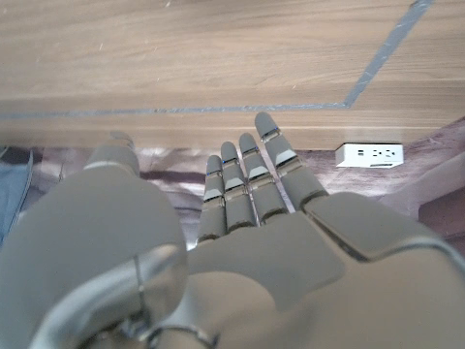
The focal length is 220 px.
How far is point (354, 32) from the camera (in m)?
0.240
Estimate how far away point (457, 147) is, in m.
0.521
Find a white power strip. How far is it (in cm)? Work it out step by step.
Location: (369, 153)
Endpoints: (369, 143), (369, 166)
Apparent size = 166 - 143 = 23 px
Real size ≈ 5.6 cm
Distance from the camera = focal length × real size / apparent size = 220 × 5.6 / 23 = 53.6 cm
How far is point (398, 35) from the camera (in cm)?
23.8
